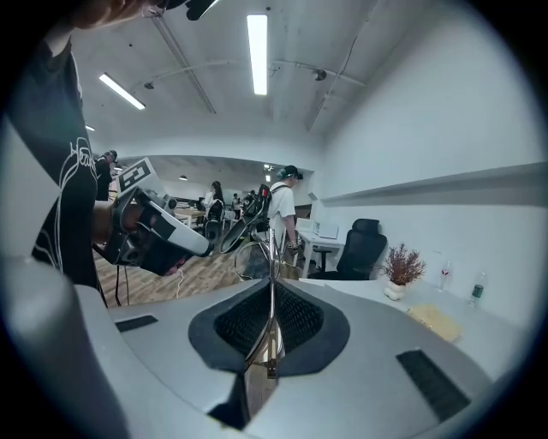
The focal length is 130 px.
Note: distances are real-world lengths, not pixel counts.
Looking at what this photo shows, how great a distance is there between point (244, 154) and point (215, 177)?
2589 mm

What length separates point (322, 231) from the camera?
2045 mm

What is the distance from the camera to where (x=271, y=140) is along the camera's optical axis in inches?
106.83

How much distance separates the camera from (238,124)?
2.653 metres

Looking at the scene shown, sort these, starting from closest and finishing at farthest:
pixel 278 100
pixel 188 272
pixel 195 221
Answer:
pixel 188 272 < pixel 278 100 < pixel 195 221

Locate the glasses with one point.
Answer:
[251,257]

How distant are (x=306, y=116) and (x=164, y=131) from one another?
3746 millimetres

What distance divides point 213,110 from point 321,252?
3.811 metres

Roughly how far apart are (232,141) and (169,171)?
155.09 inches

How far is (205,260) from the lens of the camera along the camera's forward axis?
2139mm

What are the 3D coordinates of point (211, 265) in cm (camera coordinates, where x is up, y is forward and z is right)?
(-82.8, 203.3, -104.7)

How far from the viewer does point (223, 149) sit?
2.707 m

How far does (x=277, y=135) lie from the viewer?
2.706 m

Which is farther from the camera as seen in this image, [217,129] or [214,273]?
[217,129]

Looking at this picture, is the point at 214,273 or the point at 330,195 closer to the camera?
the point at 214,273

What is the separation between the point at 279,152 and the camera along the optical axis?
2.743 m

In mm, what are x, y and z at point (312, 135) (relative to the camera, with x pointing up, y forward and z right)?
(1948, 2718, 948)

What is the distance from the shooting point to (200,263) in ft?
6.514
